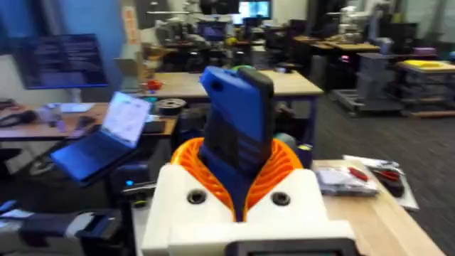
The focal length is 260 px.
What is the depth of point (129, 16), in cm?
260.6
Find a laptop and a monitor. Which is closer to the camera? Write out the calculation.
Laptop: pixel (97, 151), depth ≈ 113.3 cm
Monitor: pixel (59, 63), depth ≈ 185.1 cm
Comparison: 113.3 < 185.1
Answer: laptop
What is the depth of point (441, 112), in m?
4.01
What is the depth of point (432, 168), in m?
2.71
